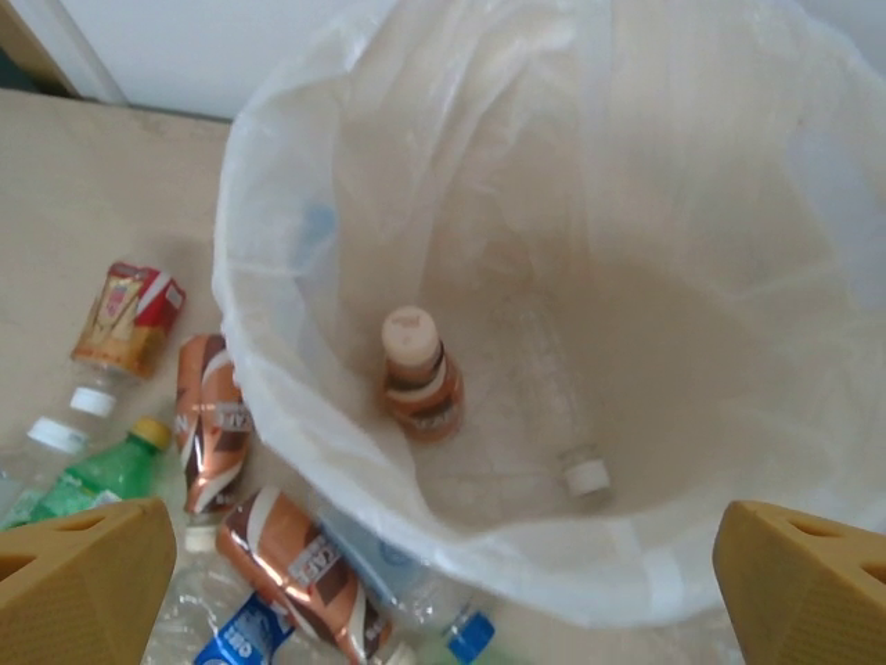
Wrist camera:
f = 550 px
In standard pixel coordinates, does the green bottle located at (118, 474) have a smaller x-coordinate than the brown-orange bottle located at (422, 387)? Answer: yes
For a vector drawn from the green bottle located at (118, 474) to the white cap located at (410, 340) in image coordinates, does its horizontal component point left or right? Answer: right
